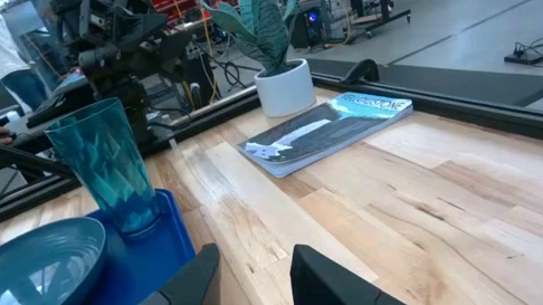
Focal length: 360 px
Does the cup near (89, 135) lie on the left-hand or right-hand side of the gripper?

Going by the photo, left.

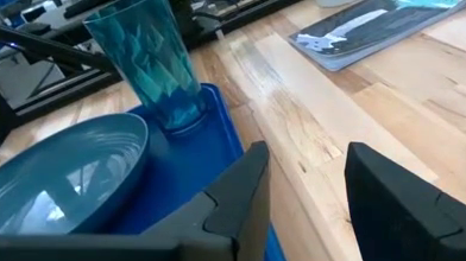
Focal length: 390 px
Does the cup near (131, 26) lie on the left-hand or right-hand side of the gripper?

Going by the photo, left.

